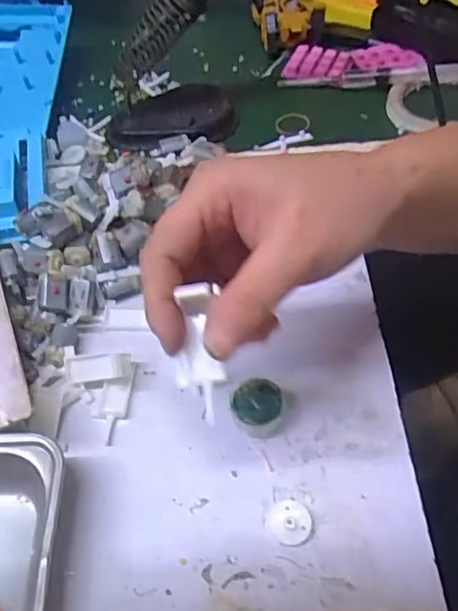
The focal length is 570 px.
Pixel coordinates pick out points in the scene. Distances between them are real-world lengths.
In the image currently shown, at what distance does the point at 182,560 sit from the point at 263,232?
183 mm

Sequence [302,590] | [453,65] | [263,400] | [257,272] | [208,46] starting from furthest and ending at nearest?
[208,46], [453,65], [263,400], [302,590], [257,272]

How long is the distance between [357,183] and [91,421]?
0.214 meters

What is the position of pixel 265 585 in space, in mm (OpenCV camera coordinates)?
(19, 147, 291)

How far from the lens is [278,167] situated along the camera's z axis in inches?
9.77

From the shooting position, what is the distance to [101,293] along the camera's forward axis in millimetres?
402

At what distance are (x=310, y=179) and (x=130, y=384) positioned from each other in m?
0.186

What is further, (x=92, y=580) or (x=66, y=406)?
(x=66, y=406)

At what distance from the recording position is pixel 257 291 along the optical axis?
229mm

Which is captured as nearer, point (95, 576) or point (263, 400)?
point (95, 576)

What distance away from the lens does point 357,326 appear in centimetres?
37.9

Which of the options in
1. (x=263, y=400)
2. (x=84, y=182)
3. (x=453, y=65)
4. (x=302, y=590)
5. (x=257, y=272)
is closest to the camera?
(x=257, y=272)

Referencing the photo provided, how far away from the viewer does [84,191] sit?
1.397 ft

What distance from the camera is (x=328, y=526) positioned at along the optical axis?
31.0cm

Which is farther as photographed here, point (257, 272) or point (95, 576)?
point (95, 576)

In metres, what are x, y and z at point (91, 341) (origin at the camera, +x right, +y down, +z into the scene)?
(-0.096, 0.026, 0.389)

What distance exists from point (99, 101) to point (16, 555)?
43.2 centimetres

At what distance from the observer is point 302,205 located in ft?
0.779

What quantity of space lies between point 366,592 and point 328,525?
37mm

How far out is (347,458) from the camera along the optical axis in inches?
13.05

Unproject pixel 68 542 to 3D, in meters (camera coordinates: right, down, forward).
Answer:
(-0.090, 0.133, 0.304)

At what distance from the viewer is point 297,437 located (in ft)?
1.120

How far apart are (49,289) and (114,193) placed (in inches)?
3.81
